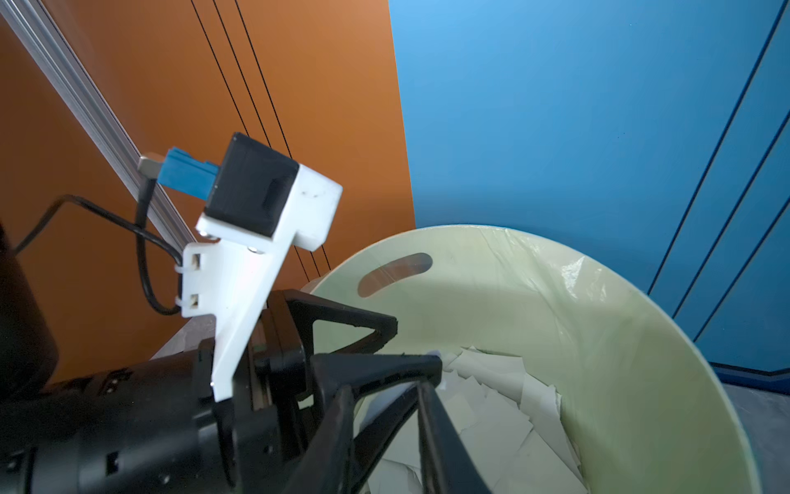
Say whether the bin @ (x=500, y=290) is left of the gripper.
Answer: no
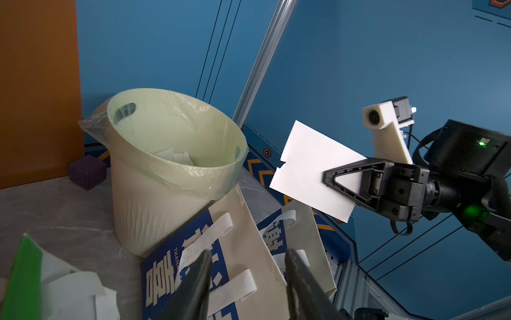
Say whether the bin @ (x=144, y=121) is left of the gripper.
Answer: yes
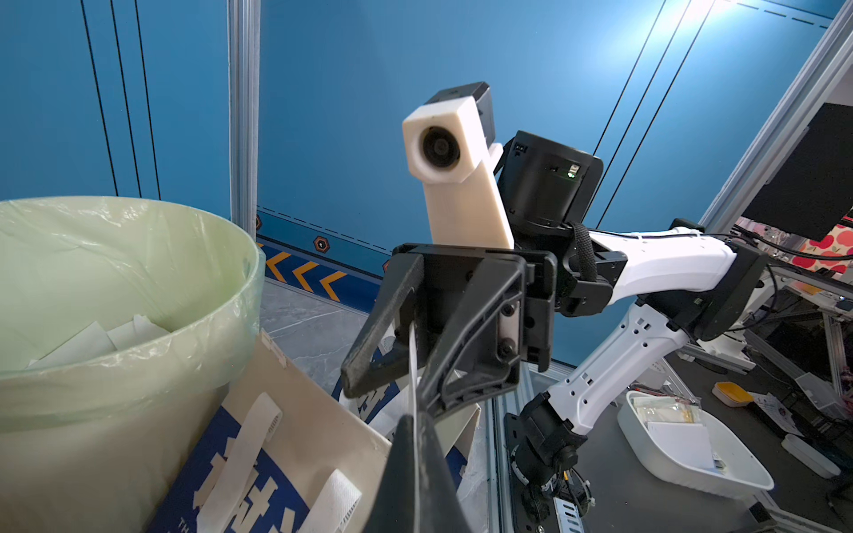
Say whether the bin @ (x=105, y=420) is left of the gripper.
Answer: yes
